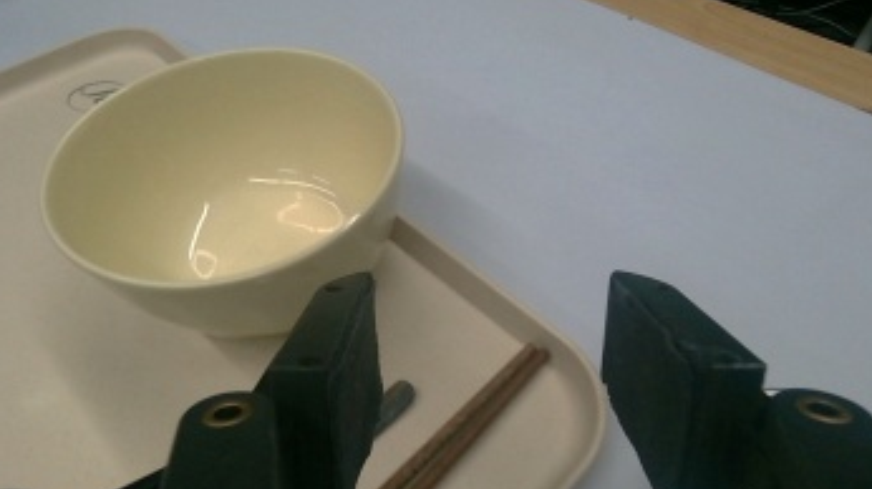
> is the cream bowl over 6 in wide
no
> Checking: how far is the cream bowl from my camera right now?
Depth: 9.9 in.
